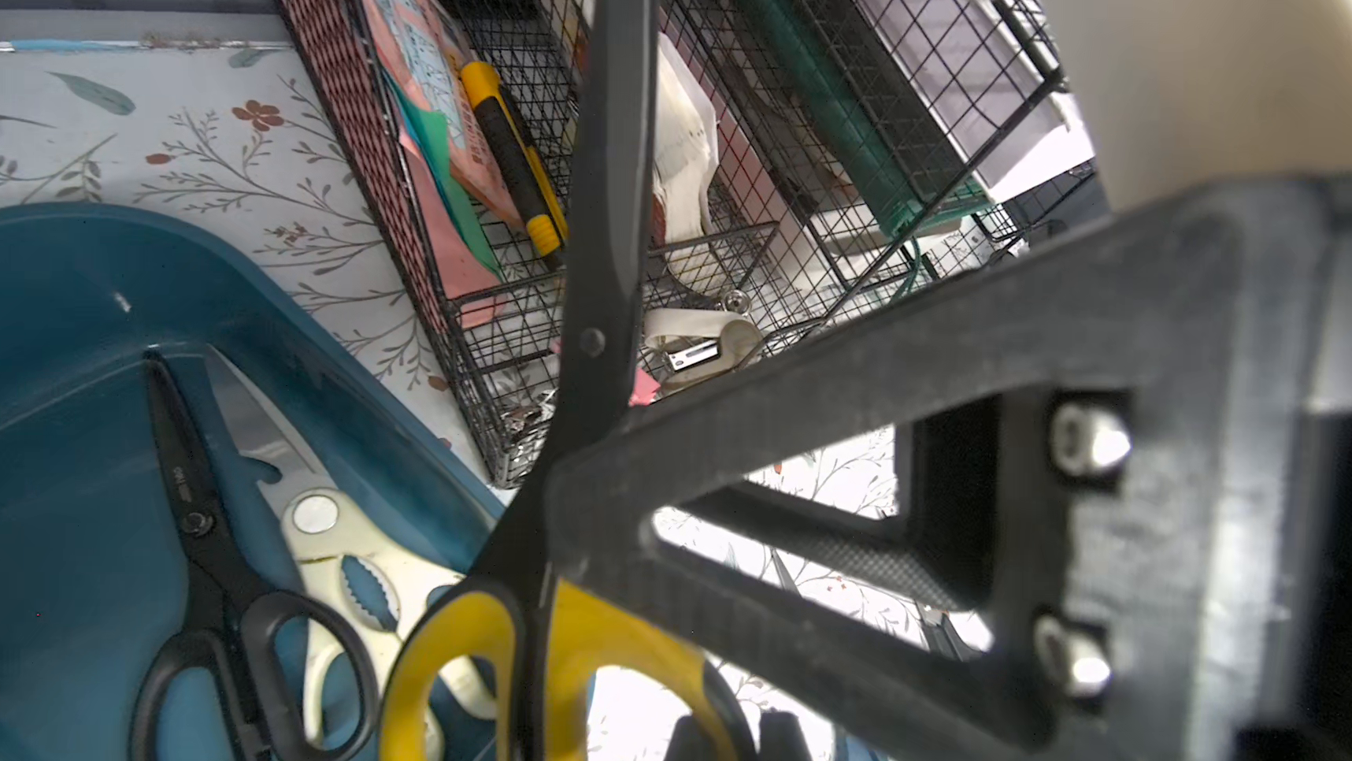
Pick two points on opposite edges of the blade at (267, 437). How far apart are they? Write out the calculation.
Physical span ≈ 7.0 cm
Edge pixels: (215, 349), (300, 492)
Span in pixels = √((300 - 215)² + (492 - 349)²) = 166 px
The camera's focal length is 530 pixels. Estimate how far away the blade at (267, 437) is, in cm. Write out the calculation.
Depth = focal length · physical span / span in pixels = 530 · 7.0 / 166 = 22.3 cm
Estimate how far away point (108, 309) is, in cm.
20.0
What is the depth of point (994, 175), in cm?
25.4
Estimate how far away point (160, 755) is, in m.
0.181
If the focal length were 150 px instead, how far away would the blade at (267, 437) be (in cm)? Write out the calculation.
Depth = focal length · physical span / span in pixels = 150 · 7.0 / 166 = 6.3 cm
